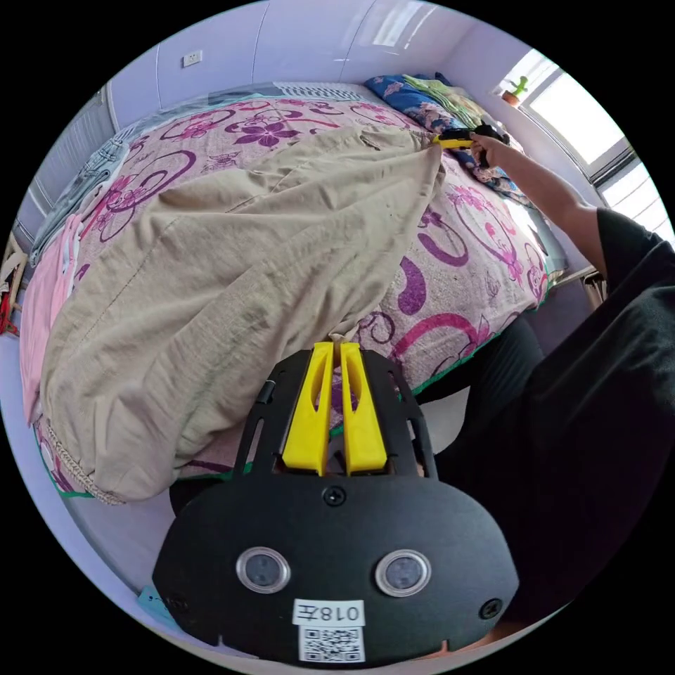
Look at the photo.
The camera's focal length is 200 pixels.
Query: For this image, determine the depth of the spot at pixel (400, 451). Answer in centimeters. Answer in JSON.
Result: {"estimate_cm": 6.3}
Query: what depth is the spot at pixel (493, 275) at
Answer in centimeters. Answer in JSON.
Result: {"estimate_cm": 34.1}
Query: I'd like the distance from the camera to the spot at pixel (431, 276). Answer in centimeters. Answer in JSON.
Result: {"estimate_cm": 28.0}
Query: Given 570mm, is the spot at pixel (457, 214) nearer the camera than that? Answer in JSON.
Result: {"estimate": true}
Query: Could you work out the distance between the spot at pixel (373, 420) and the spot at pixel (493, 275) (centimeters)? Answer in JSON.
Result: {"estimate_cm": 45.5}
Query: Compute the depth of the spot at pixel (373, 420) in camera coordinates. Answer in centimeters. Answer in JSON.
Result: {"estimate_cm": 7.5}
